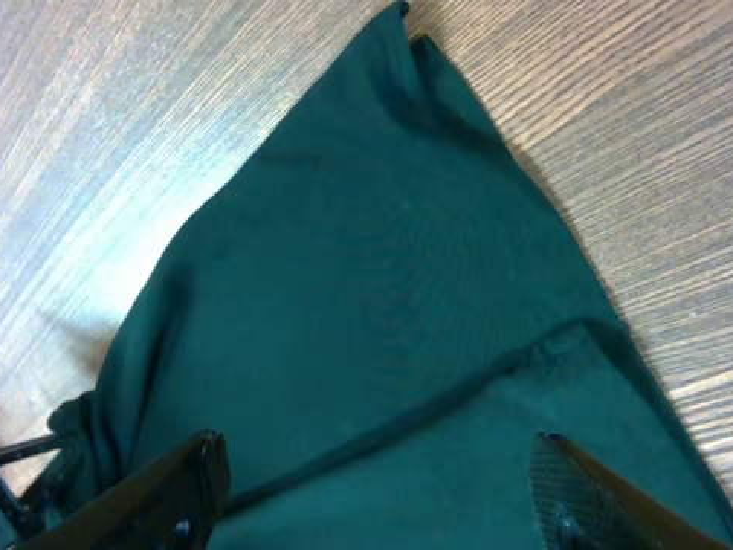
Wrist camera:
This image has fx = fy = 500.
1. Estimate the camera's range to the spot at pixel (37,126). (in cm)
39.0 cm
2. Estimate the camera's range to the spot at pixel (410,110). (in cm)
23.5 cm
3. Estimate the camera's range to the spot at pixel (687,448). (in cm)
20.3 cm
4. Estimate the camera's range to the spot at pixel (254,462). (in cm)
33.3 cm
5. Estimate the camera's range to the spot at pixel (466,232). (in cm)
23.4 cm
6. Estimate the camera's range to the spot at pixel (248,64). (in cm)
28.0 cm
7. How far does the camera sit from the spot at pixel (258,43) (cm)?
27.4 cm
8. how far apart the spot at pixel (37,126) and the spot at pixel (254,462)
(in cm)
30.8 cm
